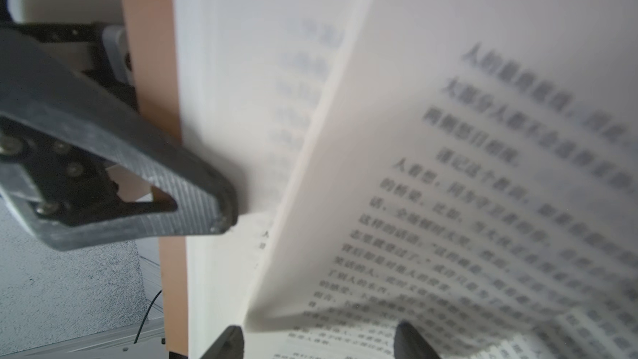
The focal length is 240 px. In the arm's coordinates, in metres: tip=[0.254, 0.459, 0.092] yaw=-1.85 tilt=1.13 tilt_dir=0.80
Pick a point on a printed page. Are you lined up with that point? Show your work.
Printed page: pixel (474, 203)
Where the gripper would land if lowered vertically: (334, 319)
Gap right in the picture ~ 0.045 m
Gap up in the picture ~ 0.047 m
Picture right, in the arm's axes = (cos(yaw), sin(yaw)) = (cos(-1.85), sin(-1.85)) = (-0.276, -0.961)
Picture up, in the arm's axes = (-sin(yaw), cos(yaw)) = (0.961, -0.276)
Move = gap right * picture right + gap up * picture up = 0.045 * (-0.276, -0.961) + 0.047 * (0.961, -0.276) = (0.033, -0.056) m
Target = tip + move = (0.254, 0.459) + (0.033, -0.056) = (0.287, 0.403) m
Distance to move = sqrt(0.033**2 + (-0.056)**2) = 0.065 m
Lined up (within 0.02 m)? 0.065 >= 0.02, so no
